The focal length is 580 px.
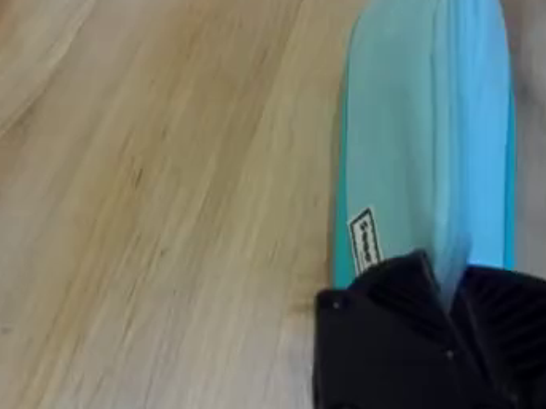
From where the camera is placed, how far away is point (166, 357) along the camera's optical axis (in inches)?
10.82

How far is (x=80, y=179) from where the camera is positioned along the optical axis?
32.9cm

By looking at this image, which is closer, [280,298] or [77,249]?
[280,298]

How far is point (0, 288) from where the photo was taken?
0.304 m

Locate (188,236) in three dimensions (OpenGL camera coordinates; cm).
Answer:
(-4.3, -1.7, -30.3)

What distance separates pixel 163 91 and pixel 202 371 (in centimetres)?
16.9

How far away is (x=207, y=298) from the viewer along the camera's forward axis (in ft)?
0.937

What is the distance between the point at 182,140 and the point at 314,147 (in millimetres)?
75

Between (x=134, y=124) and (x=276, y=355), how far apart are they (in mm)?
160

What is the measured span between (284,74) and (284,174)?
0.226 ft

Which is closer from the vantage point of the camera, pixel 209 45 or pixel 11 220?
pixel 11 220

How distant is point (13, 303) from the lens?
0.983ft

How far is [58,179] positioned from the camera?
0.331 metres

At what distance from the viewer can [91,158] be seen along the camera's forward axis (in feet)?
1.099

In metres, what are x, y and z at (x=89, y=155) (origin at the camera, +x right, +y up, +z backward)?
(-0.103, 0.028, -0.336)

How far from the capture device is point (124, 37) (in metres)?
0.376

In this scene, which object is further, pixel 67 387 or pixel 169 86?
pixel 169 86

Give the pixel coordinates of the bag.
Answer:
[429, 118]
